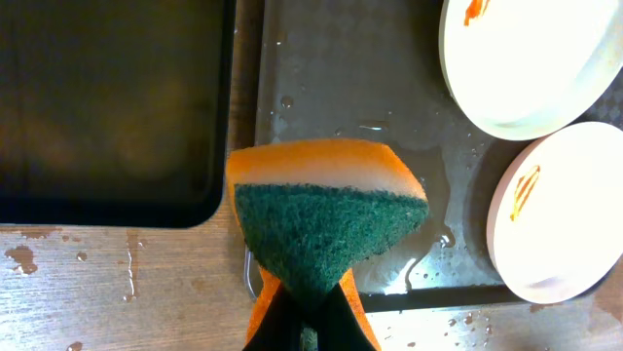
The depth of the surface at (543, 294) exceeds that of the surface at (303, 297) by 0.267m.
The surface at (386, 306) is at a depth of 0.302m.
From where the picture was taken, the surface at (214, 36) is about 0.216m away.
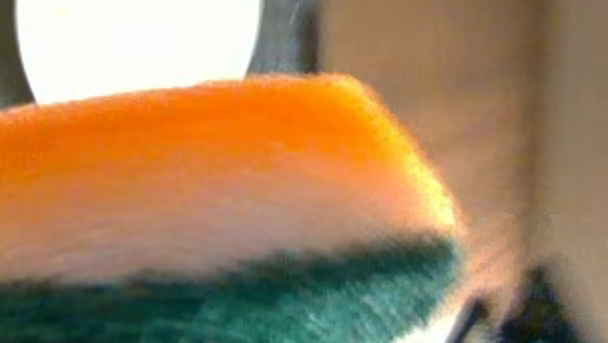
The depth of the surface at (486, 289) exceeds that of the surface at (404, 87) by 0.220m.
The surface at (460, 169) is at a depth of 0.818m.
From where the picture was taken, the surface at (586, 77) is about 0.992m away.
